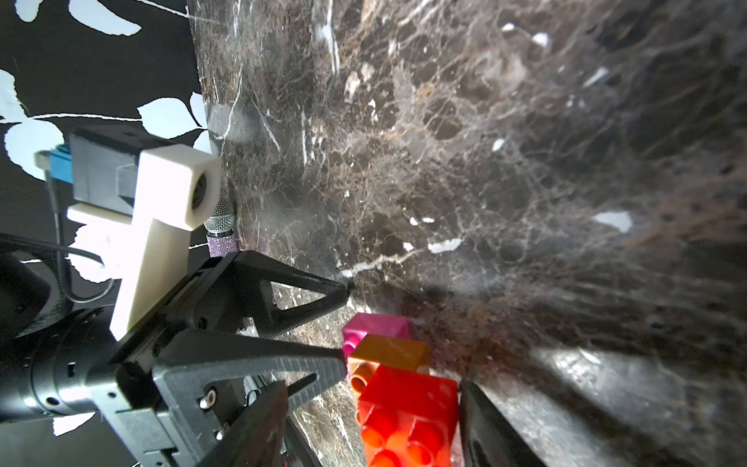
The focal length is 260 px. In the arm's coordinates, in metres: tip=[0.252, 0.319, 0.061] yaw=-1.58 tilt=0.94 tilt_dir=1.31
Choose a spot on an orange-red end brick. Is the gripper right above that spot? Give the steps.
Orange-red end brick: pixel (408, 408)
Where the gripper would land: (378, 385)
Gap right in the image ≈ 0.014 m
Gap up in the image ≈ 0.001 m
Image right, in the arm's axes = (cos(yaw), sin(yaw)) = (cos(-1.58), sin(-1.58)) = (-0.009, -1.000)
Image up, in the arm's axes = (-sin(yaw), cos(yaw)) = (1.000, -0.009)
Move = gap right · image right + gap up · image up = 0.014 · (-0.009, -1.000) + 0.001 · (1.000, -0.009) = (0.001, -0.014) m
Target = tip + move = (0.252, 0.319) + (0.001, -0.014) = (0.253, 0.305) m
Length of the move = √(0.001² + (-0.014)²) = 0.014 m
Lined up (within 0.02 m)? 0.014 < 0.02, so yes
